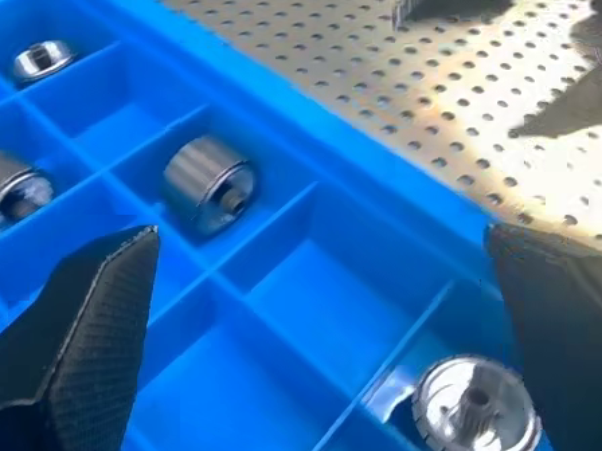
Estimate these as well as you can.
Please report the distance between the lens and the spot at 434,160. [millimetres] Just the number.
259

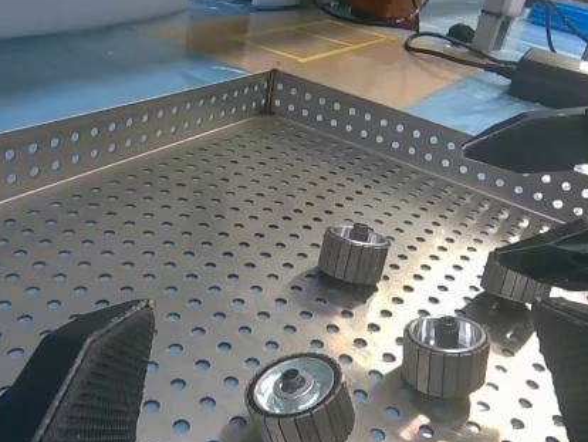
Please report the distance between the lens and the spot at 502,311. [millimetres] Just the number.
296

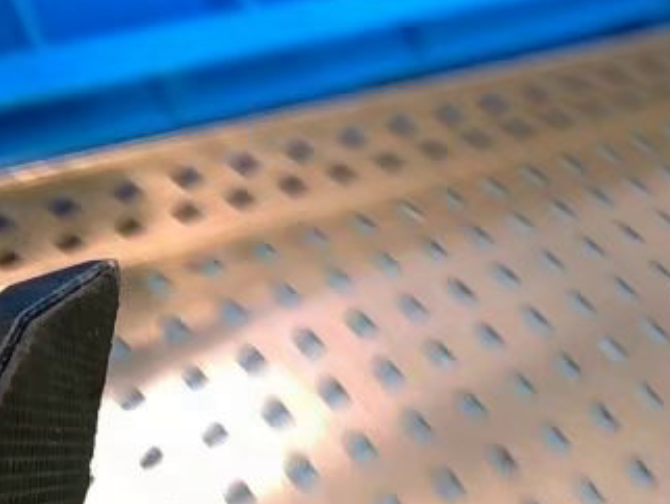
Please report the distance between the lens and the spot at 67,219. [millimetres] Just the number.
186

